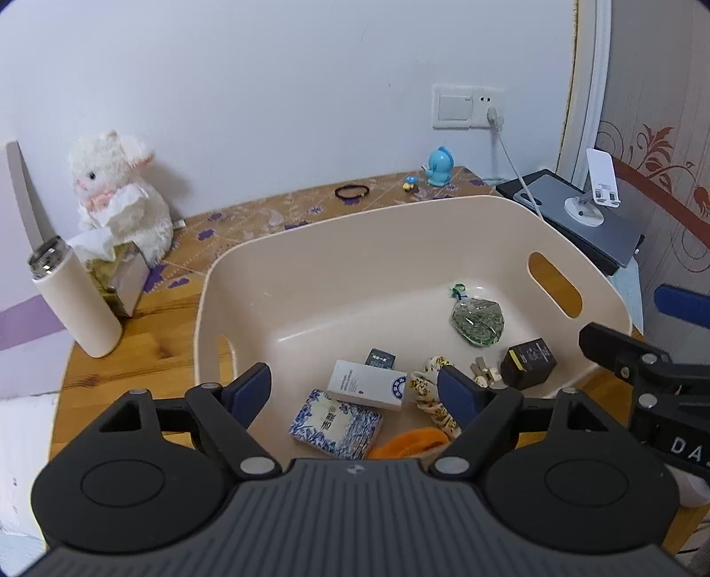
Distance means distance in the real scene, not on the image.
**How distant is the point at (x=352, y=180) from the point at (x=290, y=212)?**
15.1 cm.

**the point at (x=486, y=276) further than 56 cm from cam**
No.

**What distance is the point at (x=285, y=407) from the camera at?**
28.4 cm.

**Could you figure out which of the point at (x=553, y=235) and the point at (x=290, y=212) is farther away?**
The point at (x=290, y=212).

